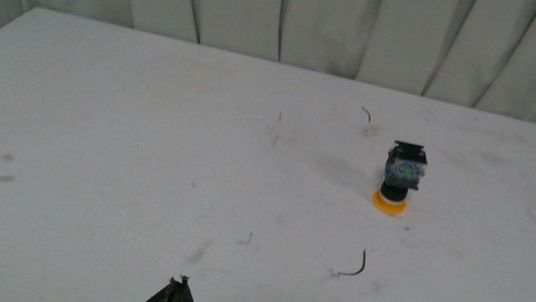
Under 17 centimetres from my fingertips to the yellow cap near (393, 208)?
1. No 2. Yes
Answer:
1.
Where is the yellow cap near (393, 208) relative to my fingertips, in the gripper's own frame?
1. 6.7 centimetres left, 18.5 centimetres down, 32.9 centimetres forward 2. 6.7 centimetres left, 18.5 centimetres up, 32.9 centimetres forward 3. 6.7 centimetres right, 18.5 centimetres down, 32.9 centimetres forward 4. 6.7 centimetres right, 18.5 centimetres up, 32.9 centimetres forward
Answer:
3.
